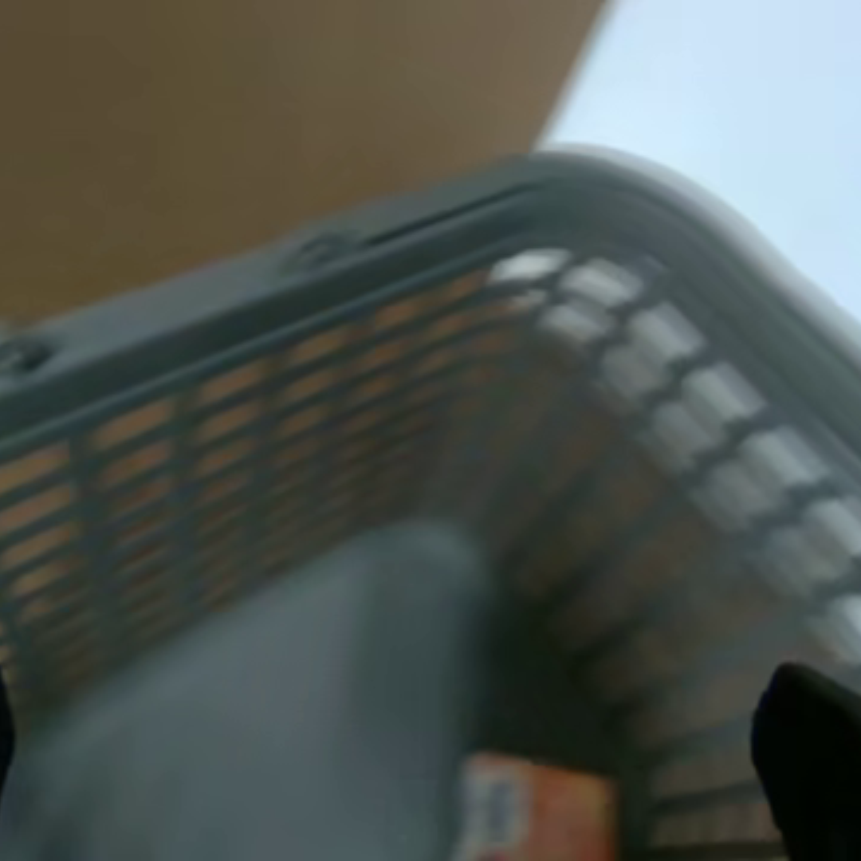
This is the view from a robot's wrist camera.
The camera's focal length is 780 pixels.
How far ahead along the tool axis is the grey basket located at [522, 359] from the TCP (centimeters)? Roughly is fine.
28 cm
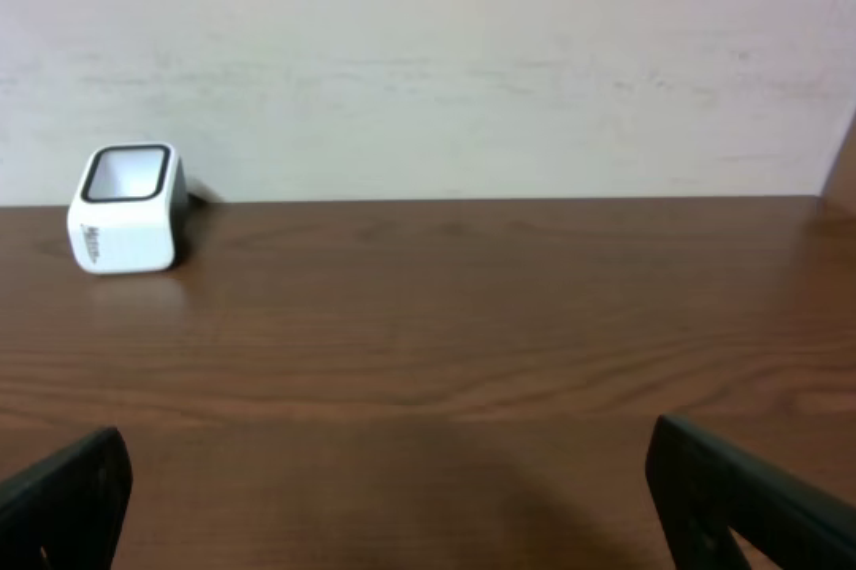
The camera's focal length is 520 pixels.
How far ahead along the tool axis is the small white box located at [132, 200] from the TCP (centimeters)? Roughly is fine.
37 cm
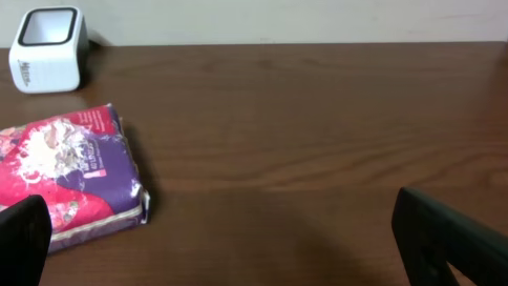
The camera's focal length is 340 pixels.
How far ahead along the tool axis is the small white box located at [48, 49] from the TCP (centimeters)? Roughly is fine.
36 cm
